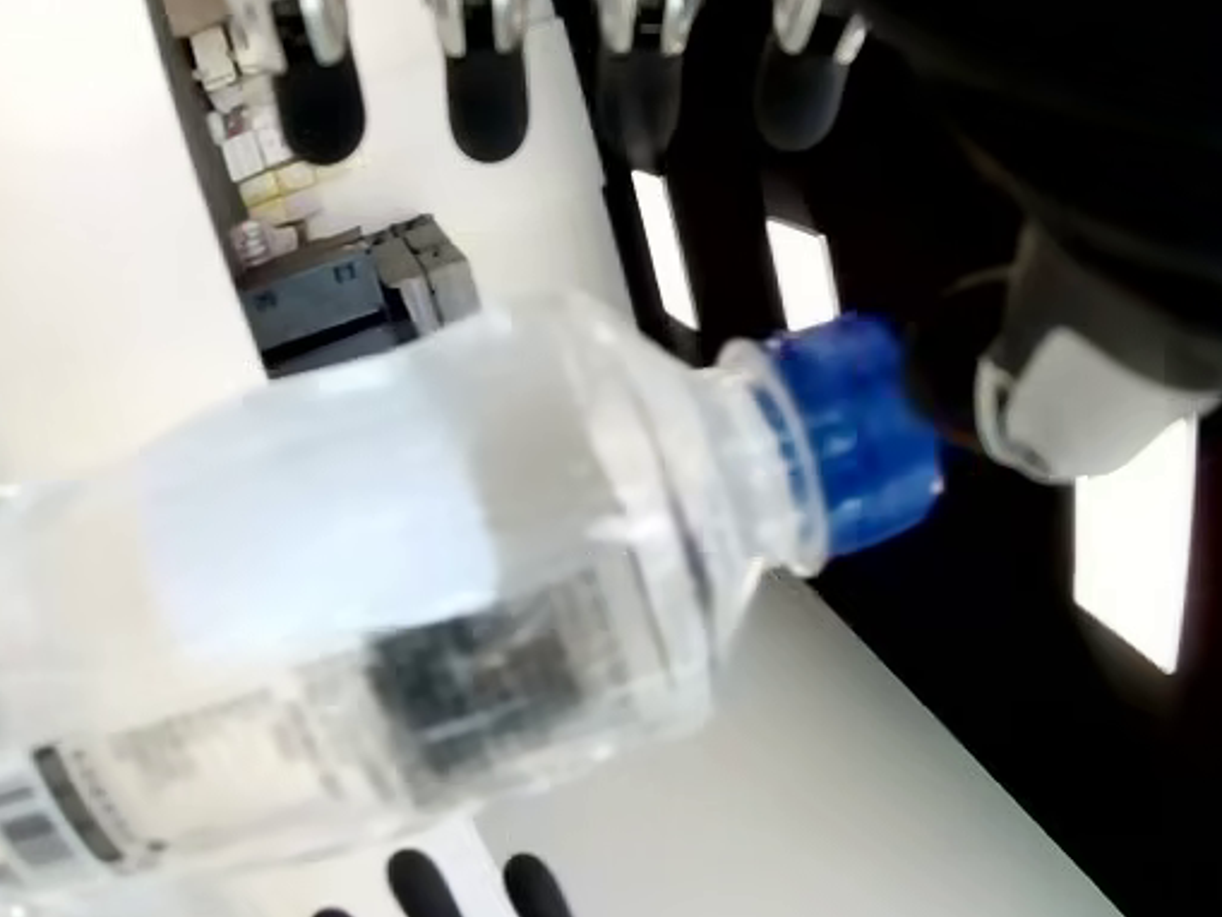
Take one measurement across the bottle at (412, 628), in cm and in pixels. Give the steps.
Physical size ≈ 5.2 cm
Edge pixels: (327, 369), (470, 805)
Apparent size = √((470 - 327)² + (805 - 369)²) = 459 px
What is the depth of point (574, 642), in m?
0.099
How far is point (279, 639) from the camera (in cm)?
9.3
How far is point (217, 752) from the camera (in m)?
0.092
